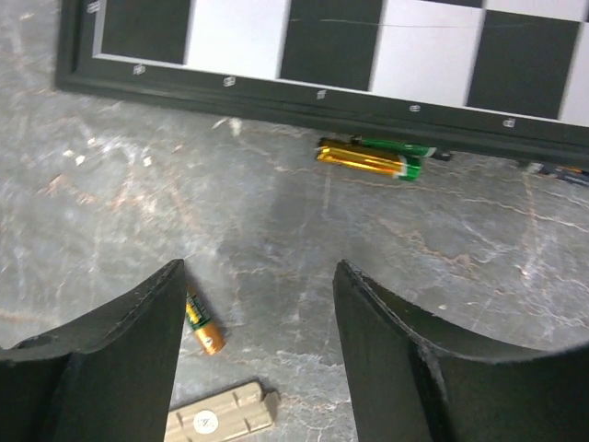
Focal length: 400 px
Prompt: Tell me how far into the scene the chessboard @ <235, 28> sits, measured from the camera.
Response: The chessboard @ <235, 28> sits 149 millimeters from the camera.

Prompt: Please tell me the depth of the spot at <262, 112> as seen from the camera.
Response: From the viewpoint of this photo, the spot at <262, 112> is 153 millimeters away.

Prompt: I want to know how far the chessboard @ <235, 28> is from the spot at <240, 339>.
Response: The straight-line distance between the chessboard @ <235, 28> and the spot at <240, 339> is 132 millimeters.

Prompt: depth from camera for the spot at <202, 275>
Response: The camera sees the spot at <202, 275> at a depth of 178 millimeters.

Prompt: Estimate, in the real 3D scene, the distance from the spot at <516, 241> to the spot at <262, 112>.
Response: The direct distance between the spot at <516, 241> and the spot at <262, 112> works out to 123 millimeters.

